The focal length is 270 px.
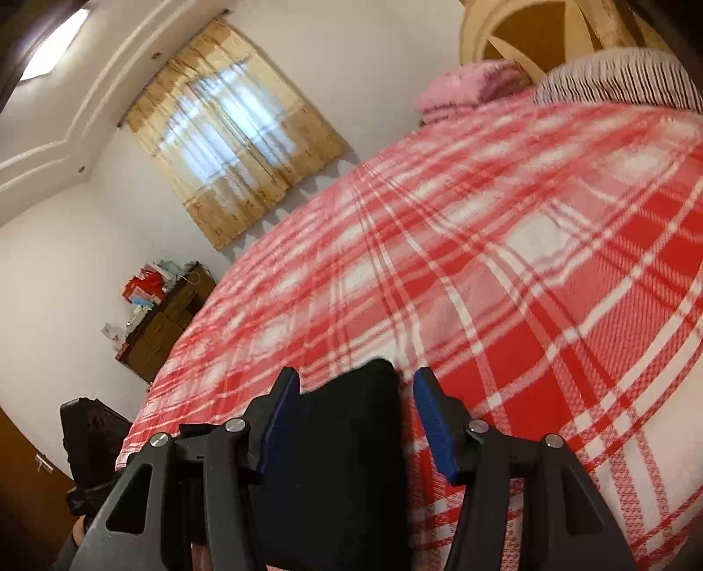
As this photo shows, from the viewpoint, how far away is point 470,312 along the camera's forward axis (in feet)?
0.533

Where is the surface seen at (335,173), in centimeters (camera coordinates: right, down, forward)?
(-13.9, -105.1, 201.4)

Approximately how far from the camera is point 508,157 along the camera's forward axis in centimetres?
31.6

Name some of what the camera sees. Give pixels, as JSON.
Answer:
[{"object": "pants", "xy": [347, 422]}]

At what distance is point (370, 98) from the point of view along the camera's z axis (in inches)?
65.74

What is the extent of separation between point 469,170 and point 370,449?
41.5 centimetres

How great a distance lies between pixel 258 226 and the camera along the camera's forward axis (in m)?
2.222

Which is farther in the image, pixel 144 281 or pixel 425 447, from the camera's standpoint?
pixel 144 281

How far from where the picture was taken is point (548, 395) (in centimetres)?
9.0

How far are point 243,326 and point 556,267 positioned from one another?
1.582 ft

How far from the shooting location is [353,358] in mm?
219

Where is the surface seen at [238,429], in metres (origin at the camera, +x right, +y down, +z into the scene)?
(-0.035, 0.039, 0.071)

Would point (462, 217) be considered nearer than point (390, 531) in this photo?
No

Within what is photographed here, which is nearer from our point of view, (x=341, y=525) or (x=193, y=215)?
(x=341, y=525)

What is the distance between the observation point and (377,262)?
0.325 m

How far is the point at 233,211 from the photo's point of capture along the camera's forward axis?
2.079 meters

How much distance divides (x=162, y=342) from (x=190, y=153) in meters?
1.596

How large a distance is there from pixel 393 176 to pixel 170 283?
7.633 ft
